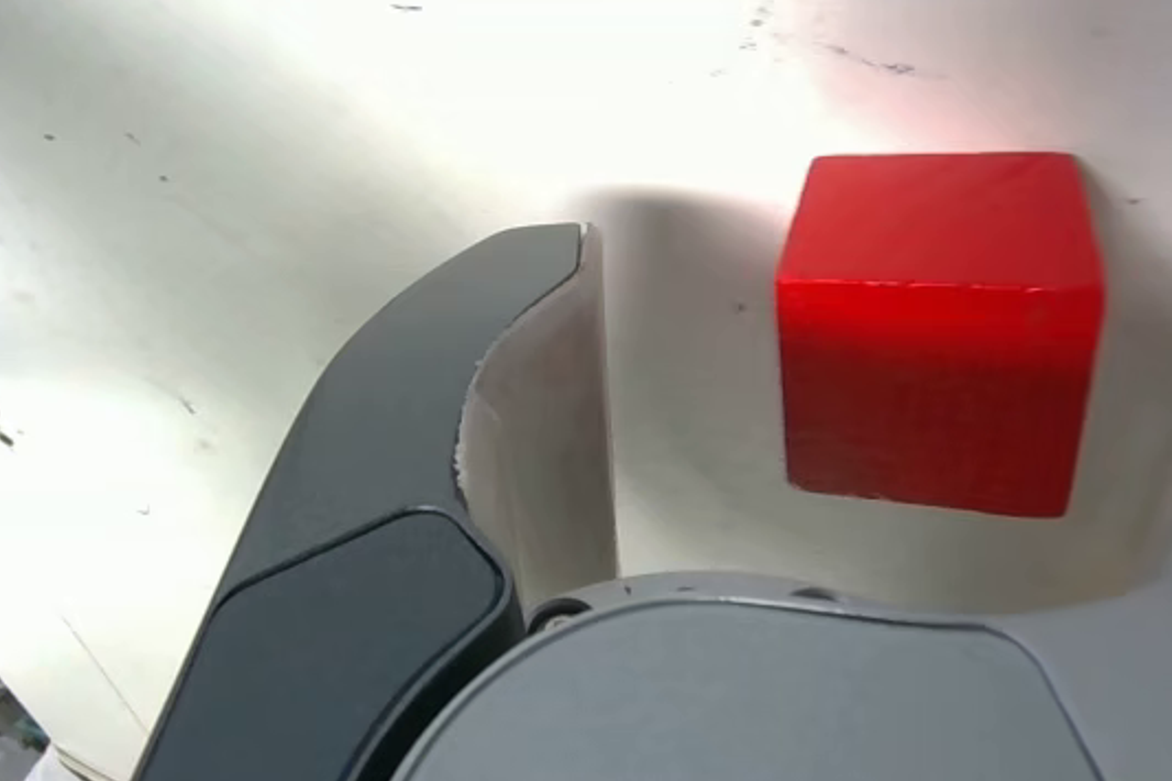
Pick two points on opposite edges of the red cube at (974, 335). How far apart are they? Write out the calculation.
Actual span ≈ 3.7 cm
Edge pixels: (779, 335), (1098, 335)
Span in pixels = 1098 - 779 = 319 px
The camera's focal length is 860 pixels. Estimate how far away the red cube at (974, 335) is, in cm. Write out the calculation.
Distance = focal length × actual span / span in pixels = 860 × 3.7 / 319 = 10.0 cm
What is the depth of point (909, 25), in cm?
12.9
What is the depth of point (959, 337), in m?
0.104
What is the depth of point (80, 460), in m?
0.302
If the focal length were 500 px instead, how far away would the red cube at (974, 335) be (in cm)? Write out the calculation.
Distance = focal length × actual span / span in pixels = 500 × 3.7 / 319 = 5.8 cm
